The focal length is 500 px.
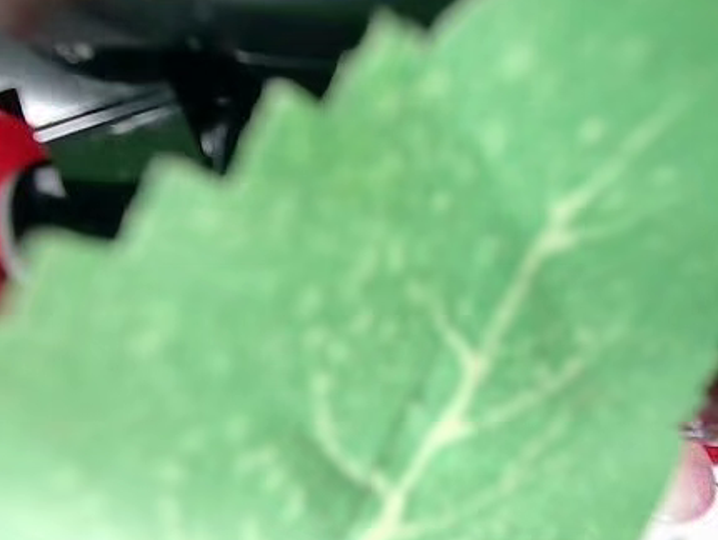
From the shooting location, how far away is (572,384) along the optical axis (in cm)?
6.6

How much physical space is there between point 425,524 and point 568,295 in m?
0.038

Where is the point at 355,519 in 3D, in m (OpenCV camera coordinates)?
(0.000, 0.034, 0.066)

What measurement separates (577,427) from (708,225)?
3.2 cm

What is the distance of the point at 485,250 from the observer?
0.059 metres

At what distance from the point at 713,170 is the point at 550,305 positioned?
0.025 metres

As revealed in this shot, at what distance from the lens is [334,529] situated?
6.4cm

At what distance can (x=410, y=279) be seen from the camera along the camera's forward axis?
5.8cm

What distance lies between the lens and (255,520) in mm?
61

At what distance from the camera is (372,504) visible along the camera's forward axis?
6.6cm

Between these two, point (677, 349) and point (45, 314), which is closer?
point (45, 314)

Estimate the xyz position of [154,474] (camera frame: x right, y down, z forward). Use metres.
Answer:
(-0.023, 0.023, 0.054)

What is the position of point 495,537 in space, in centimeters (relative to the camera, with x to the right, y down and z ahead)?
(2.1, 4.1, 7.3)

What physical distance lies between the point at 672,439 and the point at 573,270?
35 millimetres

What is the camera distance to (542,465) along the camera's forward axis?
0.070 meters

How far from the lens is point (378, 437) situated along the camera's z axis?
6.3 centimetres

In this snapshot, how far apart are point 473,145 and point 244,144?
25 millimetres

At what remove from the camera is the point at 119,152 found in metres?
0.057

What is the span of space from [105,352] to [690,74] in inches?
2.68
